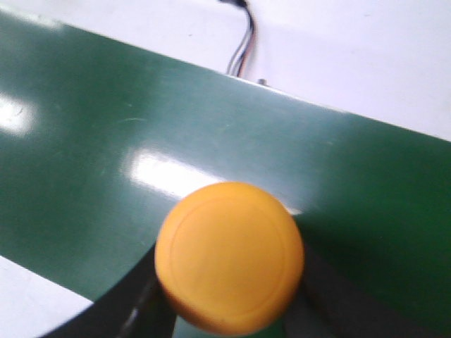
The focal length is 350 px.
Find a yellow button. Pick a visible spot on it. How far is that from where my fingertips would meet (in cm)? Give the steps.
Where the fingertips would meet: pixel (232, 256), depth ~ 11.7 cm
Yellow button: pixel (229, 255), depth ~ 7.8 cm
Ahead = object depth - fingertip depth = 7.8 - 11.7 = -3.9 cm
Right of the fingertips ~ -0.2 cm
Down from the fingertips ~ -1.0 cm
Distance = sqrt(ahead**2 + right**2 + down**2) = sqrt((-3.9)**2 + (-0.2)**2 + (-1.0)**2) = 4.0 cm
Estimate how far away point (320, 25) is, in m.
0.275
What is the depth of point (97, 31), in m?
0.310
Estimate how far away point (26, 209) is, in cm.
21.2
